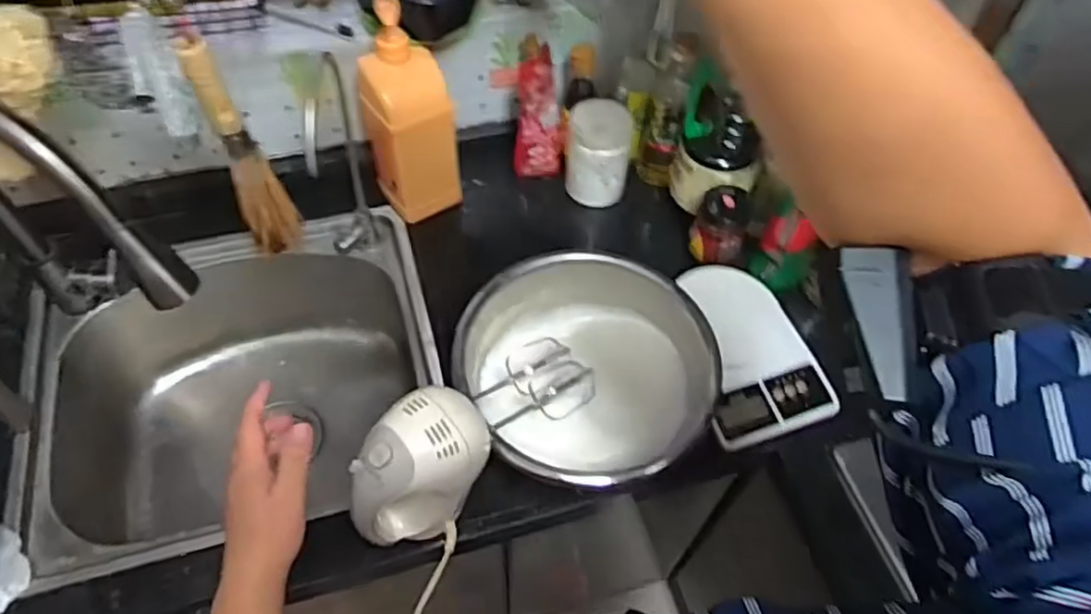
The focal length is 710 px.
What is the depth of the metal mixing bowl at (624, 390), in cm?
77.3
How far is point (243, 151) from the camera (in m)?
0.66
